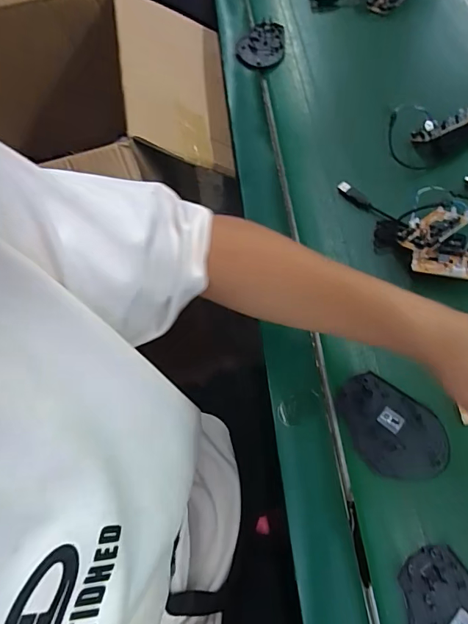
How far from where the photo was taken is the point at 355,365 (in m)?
0.41

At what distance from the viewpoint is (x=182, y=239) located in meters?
0.33

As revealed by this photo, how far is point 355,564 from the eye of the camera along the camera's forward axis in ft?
1.12

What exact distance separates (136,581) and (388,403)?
242mm

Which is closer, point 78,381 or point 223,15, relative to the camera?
point 78,381

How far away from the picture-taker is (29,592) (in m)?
0.23

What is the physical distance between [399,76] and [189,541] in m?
0.73

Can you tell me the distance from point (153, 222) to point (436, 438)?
29.8cm

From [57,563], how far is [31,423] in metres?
0.08

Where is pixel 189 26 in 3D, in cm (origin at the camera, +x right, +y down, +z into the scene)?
(-6.6, -49.3, 75.4)

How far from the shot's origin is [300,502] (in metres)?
0.37

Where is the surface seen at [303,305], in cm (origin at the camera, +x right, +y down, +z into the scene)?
(5.6, -0.5, 31.1)

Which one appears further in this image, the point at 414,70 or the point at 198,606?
the point at 414,70

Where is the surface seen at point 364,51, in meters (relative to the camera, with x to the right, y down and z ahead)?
(0.223, -0.435, 0.676)

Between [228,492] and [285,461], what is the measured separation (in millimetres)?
153

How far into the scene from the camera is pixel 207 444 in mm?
522

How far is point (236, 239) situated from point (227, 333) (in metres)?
0.71

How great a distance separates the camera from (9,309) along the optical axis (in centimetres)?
21.8

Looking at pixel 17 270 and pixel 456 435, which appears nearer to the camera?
pixel 17 270

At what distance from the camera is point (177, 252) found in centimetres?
32.6

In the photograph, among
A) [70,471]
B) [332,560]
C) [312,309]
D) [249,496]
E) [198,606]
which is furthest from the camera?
[249,496]

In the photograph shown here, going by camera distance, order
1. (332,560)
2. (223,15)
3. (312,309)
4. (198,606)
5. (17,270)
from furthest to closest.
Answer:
(223,15)
(198,606)
(332,560)
(312,309)
(17,270)

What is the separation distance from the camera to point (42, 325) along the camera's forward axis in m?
0.23
